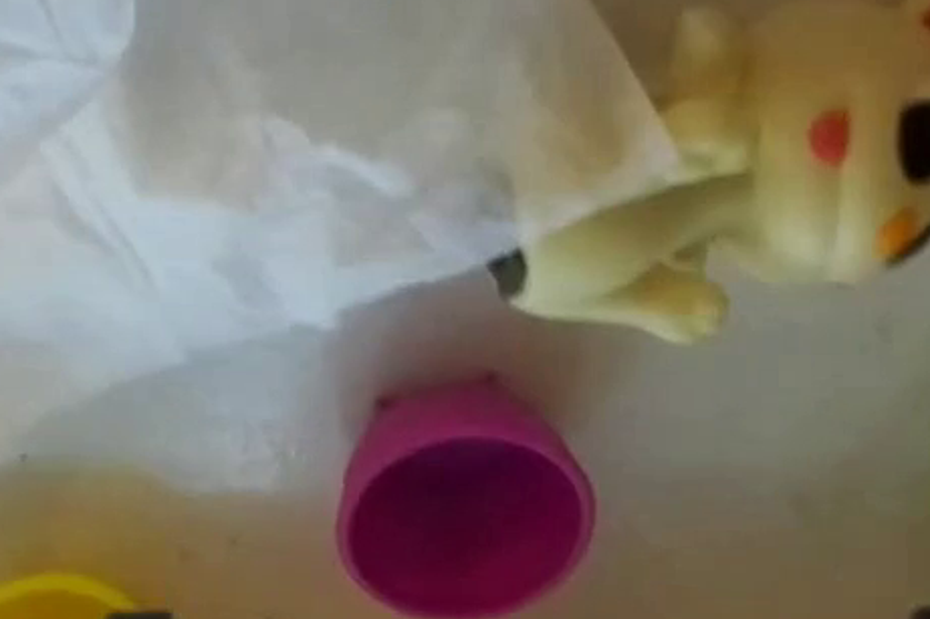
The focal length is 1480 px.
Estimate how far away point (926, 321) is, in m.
0.353
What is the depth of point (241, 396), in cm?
36.4
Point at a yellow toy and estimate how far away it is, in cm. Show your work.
Position in the image: (832, 132)
Opposite edges: (785, 6), (880, 270)
Apparent span = √((880 - 785)² + (270 - 6)²) = 281 px
Physical span ≈ 5.3 cm
Distance = focal length · physical span / apparent span = 1480 · 5.3 / 281 = 27.9 cm
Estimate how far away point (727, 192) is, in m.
0.287
